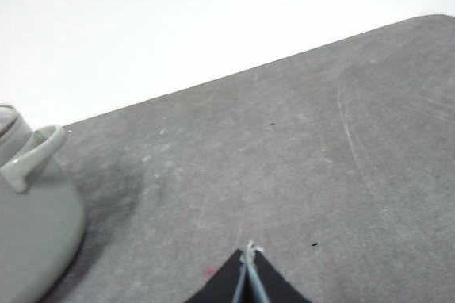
<question>How much does the wrist need to advance for the fingertips to be even with the lid near (3, 115), in centimeters? Tell me briefly.</question>
<answer>20.5 centimeters or so.</answer>
<question>What's the vertical misalignment between the gripper heading and the lid near (3, 115), seen in the wrist cam, in centimeters? Tell me briefly.</question>
<answer>1.7 centimeters up.</answer>
<question>how far sideways is the lid near (3, 115) from the tool tip
Measure in centimeters. Tell me briefly.</question>
<answer>21.9 centimeters left to line up with the lid near (3, 115).</answer>
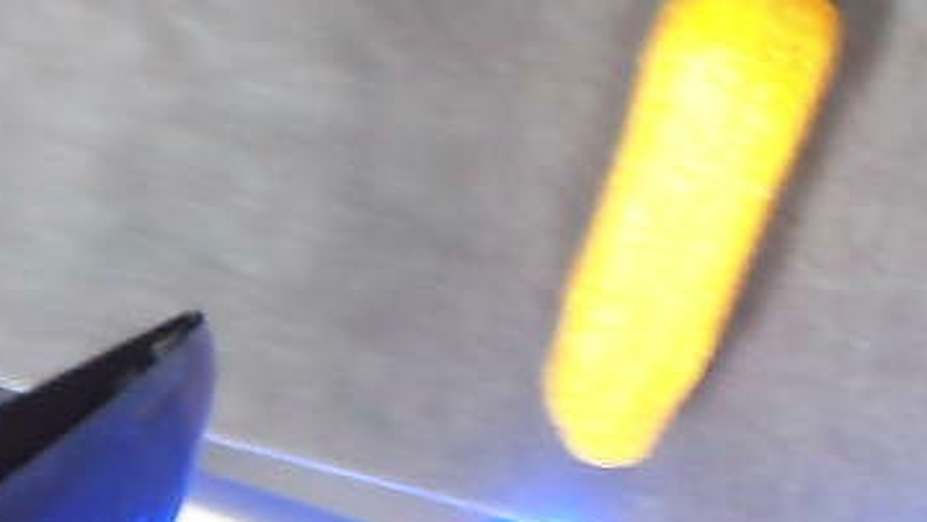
<question>How much does the wrist need to advance for the fingertips to be even with the corn near (742, 45), in centimeters? Tell me briefly.</question>
<answer>13.1 centimeters or so.</answer>
<question>how far sideways is the corn near (742, 45) from the tool tip
Measure in centimeters. Tell me briefly.</question>
<answer>2.7 centimeters right to line up with the corn near (742, 45).</answer>
